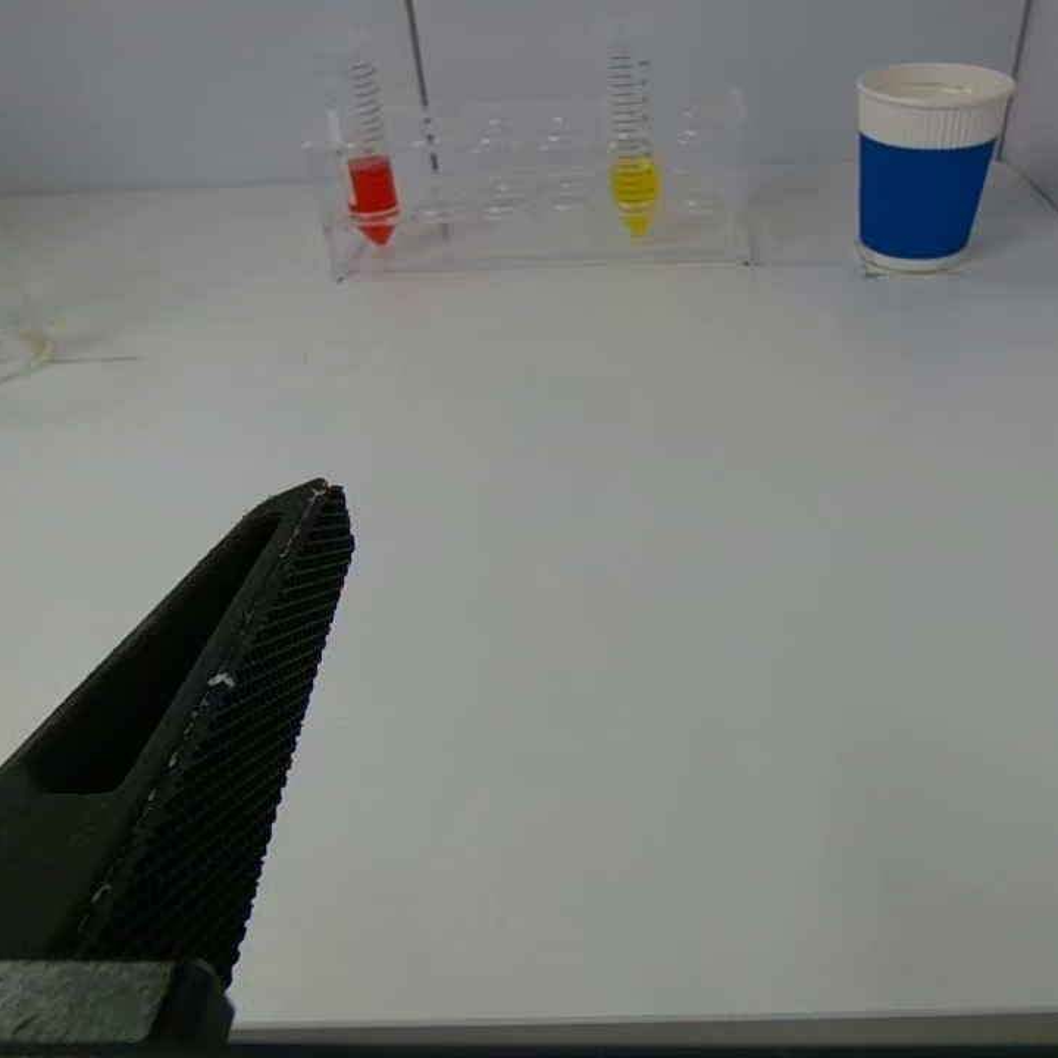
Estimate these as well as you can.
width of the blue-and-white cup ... 63 millimeters
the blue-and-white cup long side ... 111 millimeters
